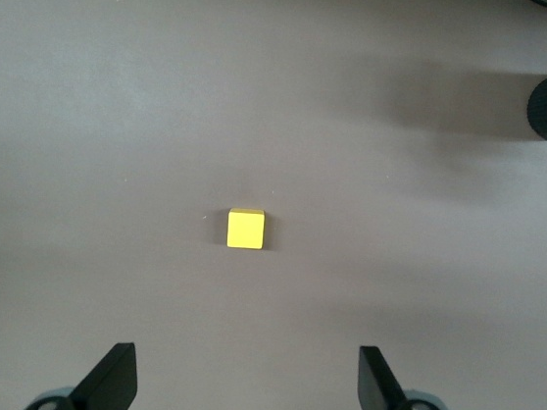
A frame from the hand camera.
Please tell me the depth of pixel <449, 220> as seen from the camera.
A: 58.1 cm B: 92.7 cm C: 147.9 cm D: 236.0 cm
A
Where along the depth axis is pixel <162, 389>, counting from the camera?
A: 34.9 cm B: 19.9 cm C: 107.2 cm D: 61.1 cm
D
Where along the depth axis is pixel <391, 91>, counting from the camera?
A: 56.0 cm B: 225.0 cm C: 451.1 cm D: 112.3 cm
A
What's the spatial distance between pixel <350, 197> and pixel <135, 178>?
A: 32.6 cm B: 150.4 cm C: 90.3 cm D: 54.2 cm
A
